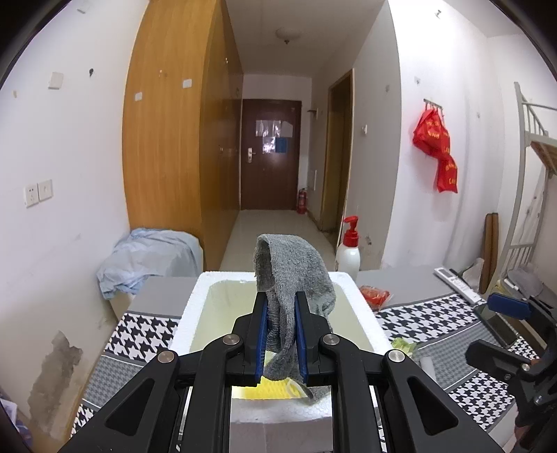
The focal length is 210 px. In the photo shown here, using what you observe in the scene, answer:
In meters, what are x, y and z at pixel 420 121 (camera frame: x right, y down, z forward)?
(0.913, -0.788, 1.013)

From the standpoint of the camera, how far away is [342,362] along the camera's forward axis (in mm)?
64

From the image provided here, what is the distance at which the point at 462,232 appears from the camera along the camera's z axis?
142.4 cm

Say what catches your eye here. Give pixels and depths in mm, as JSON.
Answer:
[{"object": "grey sock", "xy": [292, 275], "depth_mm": 114}]

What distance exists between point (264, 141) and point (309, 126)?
2.775 ft

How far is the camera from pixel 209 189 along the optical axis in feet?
4.913

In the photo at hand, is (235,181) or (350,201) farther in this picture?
(235,181)

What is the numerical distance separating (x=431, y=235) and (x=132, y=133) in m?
2.286

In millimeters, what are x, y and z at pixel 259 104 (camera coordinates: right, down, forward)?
(-366, -2364, 3121)

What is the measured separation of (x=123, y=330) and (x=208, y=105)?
1426mm

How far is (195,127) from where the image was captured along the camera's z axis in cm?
107.8

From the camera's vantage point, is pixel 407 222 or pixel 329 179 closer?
pixel 407 222

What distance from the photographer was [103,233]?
0.955 m

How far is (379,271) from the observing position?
21.84 inches

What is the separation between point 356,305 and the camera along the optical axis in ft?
0.639

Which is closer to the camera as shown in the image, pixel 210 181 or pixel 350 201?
pixel 210 181

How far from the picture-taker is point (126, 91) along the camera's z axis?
0.881 m

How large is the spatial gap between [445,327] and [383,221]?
1.188 meters
